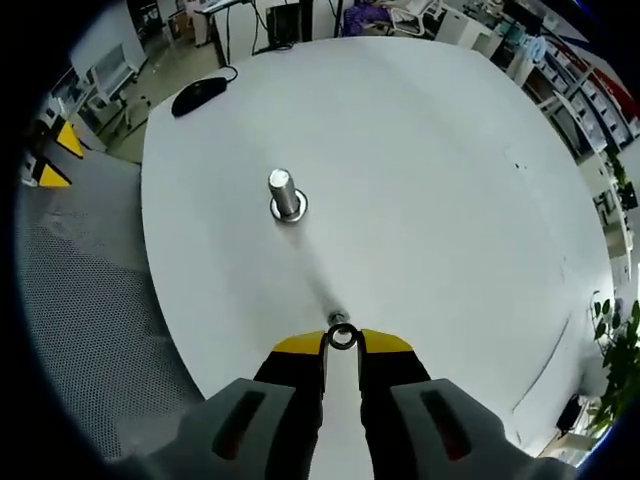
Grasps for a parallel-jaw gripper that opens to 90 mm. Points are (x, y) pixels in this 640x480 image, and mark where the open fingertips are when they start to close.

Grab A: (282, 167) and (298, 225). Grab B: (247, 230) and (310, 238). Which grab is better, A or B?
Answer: A

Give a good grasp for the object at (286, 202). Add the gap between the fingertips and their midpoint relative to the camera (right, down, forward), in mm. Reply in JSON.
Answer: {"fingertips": [[262, 203], [307, 187]], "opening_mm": 41, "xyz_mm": [-42, -38, 176]}

